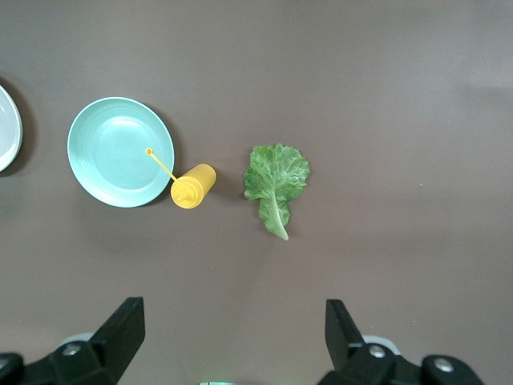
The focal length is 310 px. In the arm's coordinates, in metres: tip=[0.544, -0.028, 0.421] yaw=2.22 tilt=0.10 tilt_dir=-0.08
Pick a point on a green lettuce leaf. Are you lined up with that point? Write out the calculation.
Green lettuce leaf: pixel (275, 176)
Where the gripper would land: (265, 184)
Gap right in the image: about 0.017 m
Gap up in the image: about 0.013 m
Image right, in the arm's axes = (cos(yaw), sin(yaw)) = (cos(2.22), sin(2.22)) = (-0.605, 0.797)
Image up, in the arm's axes = (-sin(yaw), cos(yaw)) = (-0.797, -0.605)
Move = gap right * image right + gap up * image up = 0.017 * (-0.605, 0.797) + 0.013 * (-0.797, -0.605) = (-0.021, 0.006) m
New position = tip + move = (0.544, -0.028) + (-0.021, 0.006) = (0.523, -0.022) m
Length of the move = sqrt((-0.021)^2 + 0.006^2) = 0.022 m
Lined up (within 0.02 m)? 0.022 >= 0.02, so no
